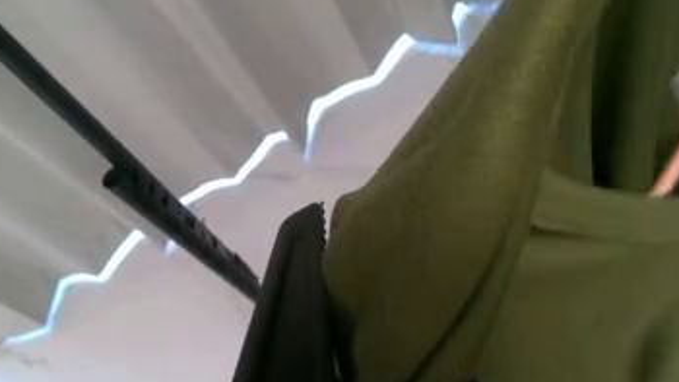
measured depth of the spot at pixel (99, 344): 1.44 m.
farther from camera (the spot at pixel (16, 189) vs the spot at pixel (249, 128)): The spot at pixel (249, 128).
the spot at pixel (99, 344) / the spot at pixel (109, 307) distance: 0.09 m.
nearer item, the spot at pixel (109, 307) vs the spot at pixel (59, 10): The spot at pixel (59, 10).
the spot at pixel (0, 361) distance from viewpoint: 1.52 m.
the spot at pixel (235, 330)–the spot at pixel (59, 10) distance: 0.71 m.
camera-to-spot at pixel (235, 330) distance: 1.32 m.
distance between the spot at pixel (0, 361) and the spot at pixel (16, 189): 0.53 m.
